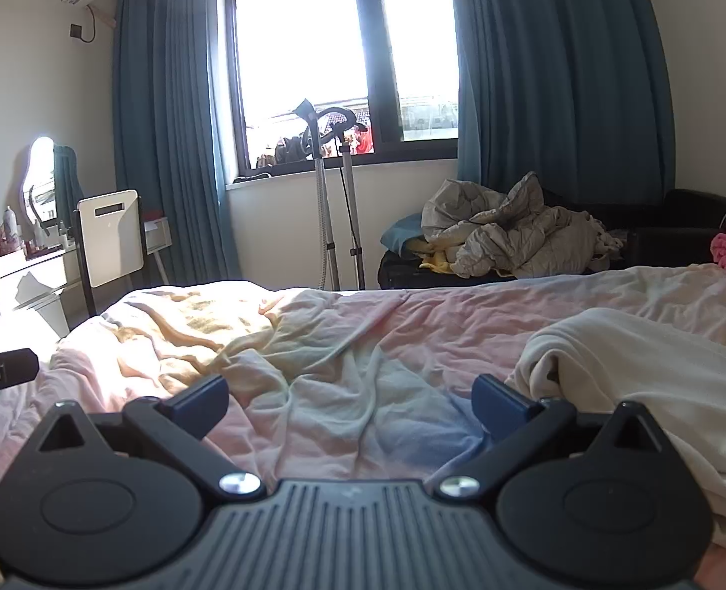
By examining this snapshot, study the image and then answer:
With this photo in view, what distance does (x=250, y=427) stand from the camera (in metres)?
0.34

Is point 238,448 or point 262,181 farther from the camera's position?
point 262,181

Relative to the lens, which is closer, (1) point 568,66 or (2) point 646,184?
(1) point 568,66

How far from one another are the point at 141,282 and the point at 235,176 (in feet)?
2.56

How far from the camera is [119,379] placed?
1.364ft

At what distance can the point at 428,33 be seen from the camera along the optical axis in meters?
1.53

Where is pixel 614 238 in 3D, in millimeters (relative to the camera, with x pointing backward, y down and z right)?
(-1271, -226, 1039)

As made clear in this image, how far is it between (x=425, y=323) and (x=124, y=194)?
131.1cm

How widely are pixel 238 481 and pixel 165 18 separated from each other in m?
2.33

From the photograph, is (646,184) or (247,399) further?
(646,184)

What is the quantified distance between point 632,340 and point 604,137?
1.63 metres

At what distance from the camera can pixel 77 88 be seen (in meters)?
1.30

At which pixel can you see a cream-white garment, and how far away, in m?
(648, 366), 0.266 m

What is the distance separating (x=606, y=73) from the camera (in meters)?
1.28

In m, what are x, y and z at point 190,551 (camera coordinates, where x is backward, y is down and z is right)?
(-0.039, 0.036, -0.024)

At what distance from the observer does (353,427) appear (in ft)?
1.08

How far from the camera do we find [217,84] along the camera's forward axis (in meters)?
1.61

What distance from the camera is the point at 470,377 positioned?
0.40 meters
